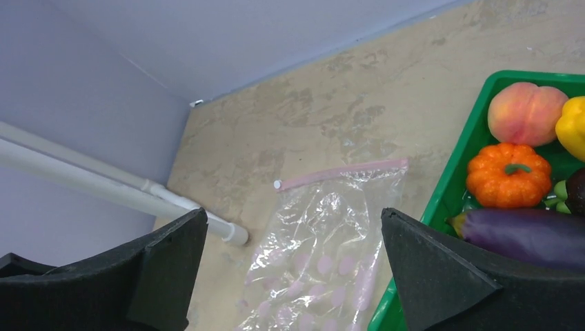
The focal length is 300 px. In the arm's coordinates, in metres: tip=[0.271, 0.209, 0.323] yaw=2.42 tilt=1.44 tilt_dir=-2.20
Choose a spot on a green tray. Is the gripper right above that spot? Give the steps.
Green tray: at (452, 199)
Spot straight below the gripper: (437, 310)
Gap right in the picture ≈ 0.055 m
Gap up in the picture ≈ 0.116 m
Picture right, in the arm's axes = (cos(yaw), sin(yaw)) = (cos(2.42), sin(2.42)) = (-0.751, 0.661)
Picture up, in the arm's axes = (-sin(yaw), cos(yaw)) = (-0.661, -0.751)
Move = gap right × picture right + gap up × picture up = 0.055 × (-0.751, 0.661) + 0.116 × (-0.661, -0.751) = (-0.118, -0.051) m
New position = tip + move = (0.271, 0.209) + (-0.118, -0.051) = (0.153, 0.158) m
Distance to move = √((-0.118)² + (-0.051)²) = 0.129 m
Lined up (within 0.02 m)? 0.129 ≥ 0.02, so no
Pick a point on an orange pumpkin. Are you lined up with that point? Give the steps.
Orange pumpkin: at (508, 183)
Spot straight below the gripper: (437, 310)
Gap right in the picture ≈ 0.116 m
Gap up in the picture ≈ 0.109 m
Picture right, in the arm's axes = (cos(yaw), sin(yaw)) = (cos(2.42), sin(2.42)) = (-0.751, 0.661)
Picture up, in the arm's axes = (-sin(yaw), cos(yaw)) = (-0.661, -0.751)
Move = gap right × picture right + gap up × picture up = 0.116 × (-0.751, 0.661) + 0.109 × (-0.661, -0.751) = (-0.159, -0.005) m
New position = tip + move = (0.271, 0.209) + (-0.159, -0.005) = (0.112, 0.204) m
Distance to move = √((-0.159)² + (-0.005)²) = 0.159 m
Lined up (within 0.02 m)? 0.159 ≥ 0.02, so no
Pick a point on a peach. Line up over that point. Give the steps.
Peach: at (525, 110)
Spot straight below the gripper: (437, 310)
Gap right in the picture ≈ 0.157 m
Gap up in the picture ≈ 0.178 m
Picture right, in the arm's axes = (cos(yaw), sin(yaw)) = (cos(2.42), sin(2.42)) = (-0.751, 0.661)
Picture up, in the arm's axes = (-sin(yaw), cos(yaw)) = (-0.661, -0.751)
Move = gap right × picture right + gap up × picture up = 0.157 × (-0.751, 0.661) + 0.178 × (-0.661, -0.751) = (-0.236, -0.030) m
New position = tip + move = (0.271, 0.209) + (-0.236, -0.030) = (0.035, 0.179) m
Distance to move = √((-0.236)² + (-0.030)²) = 0.238 m
Lined up before moving (within 0.02 m)? 0.238 ≥ 0.02, so no
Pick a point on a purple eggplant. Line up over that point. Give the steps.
Purple eggplant: at (534, 236)
Spot straight below the gripper: (437, 310)
Gap right in the picture ≈ 0.116 m
Gap up in the picture ≈ 0.046 m
Picture right, in the arm's axes = (cos(yaw), sin(yaw)) = (cos(2.42), sin(2.42)) = (-0.751, 0.661)
Picture up, in the arm's axes = (-sin(yaw), cos(yaw)) = (-0.661, -0.751)
Move = gap right × picture right + gap up × picture up = 0.116 × (-0.751, 0.661) + 0.046 × (-0.661, -0.751) = (-0.118, 0.042) m
New position = tip + move = (0.271, 0.209) + (-0.118, 0.042) = (0.153, 0.251) m
Distance to move = √((-0.118)² + 0.042²) = 0.125 m
Lined up before moving (within 0.02 m)? 0.125 ≥ 0.02, so no
